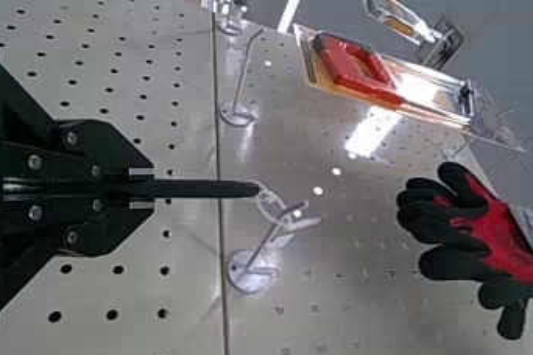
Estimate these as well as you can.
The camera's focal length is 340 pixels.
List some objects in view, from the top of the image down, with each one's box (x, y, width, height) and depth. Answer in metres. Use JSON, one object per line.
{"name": "metal pegboard hook", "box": [220, 28, 43, 100], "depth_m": 0.350}
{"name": "red tool in package", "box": [312, 33, 92, 73], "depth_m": 0.327}
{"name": "metal pegboard hook", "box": [228, 185, 93, 109], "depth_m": 0.252}

